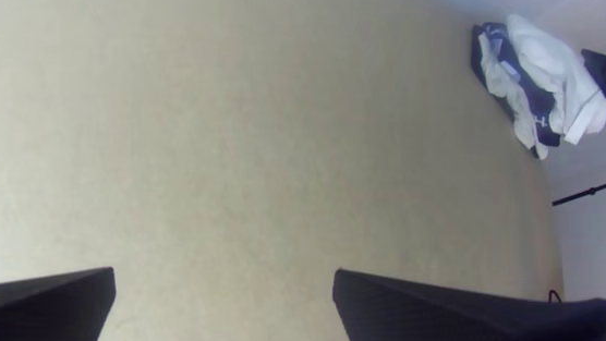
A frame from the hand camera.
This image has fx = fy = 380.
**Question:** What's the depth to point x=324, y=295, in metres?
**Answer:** It's roughly 0.317 metres from the lens.

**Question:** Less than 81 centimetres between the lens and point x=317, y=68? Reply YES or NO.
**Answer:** YES

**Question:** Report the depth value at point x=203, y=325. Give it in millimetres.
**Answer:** Approximately 250 millimetres.

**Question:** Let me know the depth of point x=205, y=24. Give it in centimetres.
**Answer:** Point x=205, y=24 sits about 33.9 centimetres away.

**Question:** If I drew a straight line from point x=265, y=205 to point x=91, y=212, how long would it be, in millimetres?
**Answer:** It comes to 141 millimetres.

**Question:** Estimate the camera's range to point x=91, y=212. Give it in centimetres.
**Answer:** 22.9 centimetres, roughly.

